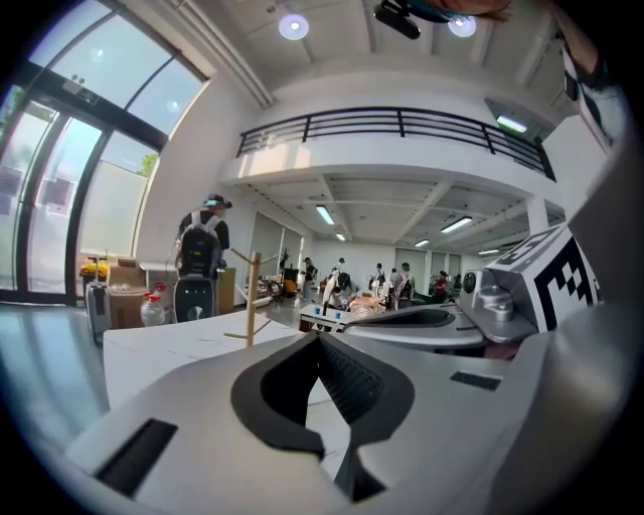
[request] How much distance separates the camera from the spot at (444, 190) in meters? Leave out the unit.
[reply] 1.87
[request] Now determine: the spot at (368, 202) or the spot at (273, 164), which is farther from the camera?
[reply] spot at (368, 202)
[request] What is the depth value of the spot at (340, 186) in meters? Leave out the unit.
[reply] 2.80
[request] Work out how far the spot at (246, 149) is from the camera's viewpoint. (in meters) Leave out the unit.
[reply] 2.63
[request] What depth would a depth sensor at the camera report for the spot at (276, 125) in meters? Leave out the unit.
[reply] 2.43
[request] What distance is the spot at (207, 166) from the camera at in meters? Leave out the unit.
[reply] 2.20
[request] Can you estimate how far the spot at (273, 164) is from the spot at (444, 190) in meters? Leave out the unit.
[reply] 2.69
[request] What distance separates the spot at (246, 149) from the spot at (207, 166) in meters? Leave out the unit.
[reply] 0.89
